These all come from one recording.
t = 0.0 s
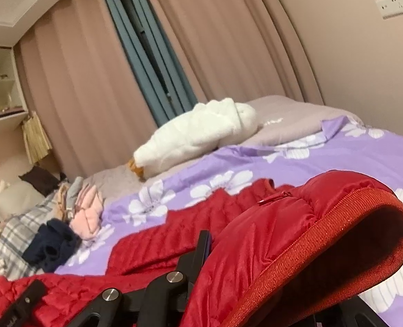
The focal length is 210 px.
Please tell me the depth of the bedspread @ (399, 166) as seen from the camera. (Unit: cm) 30.8 centimetres
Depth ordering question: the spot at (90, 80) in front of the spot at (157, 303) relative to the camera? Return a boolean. false
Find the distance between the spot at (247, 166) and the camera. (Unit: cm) 69.2 centimetres
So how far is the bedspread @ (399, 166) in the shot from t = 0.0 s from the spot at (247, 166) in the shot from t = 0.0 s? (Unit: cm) 46.6 centimetres
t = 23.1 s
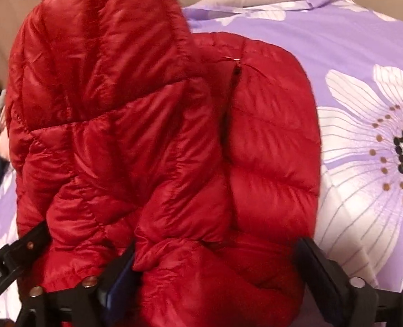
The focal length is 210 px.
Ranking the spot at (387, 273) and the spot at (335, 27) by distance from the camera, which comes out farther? the spot at (335, 27)
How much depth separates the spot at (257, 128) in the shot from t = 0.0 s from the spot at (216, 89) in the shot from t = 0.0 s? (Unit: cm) 57.6 centimetres
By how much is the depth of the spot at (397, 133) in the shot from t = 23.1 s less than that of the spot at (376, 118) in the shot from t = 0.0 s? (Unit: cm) 76.7 centimetres
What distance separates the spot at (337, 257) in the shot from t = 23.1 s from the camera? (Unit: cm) 8.6 centimetres
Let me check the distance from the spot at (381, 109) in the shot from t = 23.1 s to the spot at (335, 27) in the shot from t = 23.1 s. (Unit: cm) 19.1 centimetres
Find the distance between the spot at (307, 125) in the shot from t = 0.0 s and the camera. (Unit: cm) 68.7 centimetres
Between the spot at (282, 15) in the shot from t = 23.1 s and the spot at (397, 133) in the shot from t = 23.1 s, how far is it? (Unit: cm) 30.7 centimetres
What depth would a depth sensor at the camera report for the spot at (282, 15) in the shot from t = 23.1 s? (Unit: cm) 29.3 centimetres
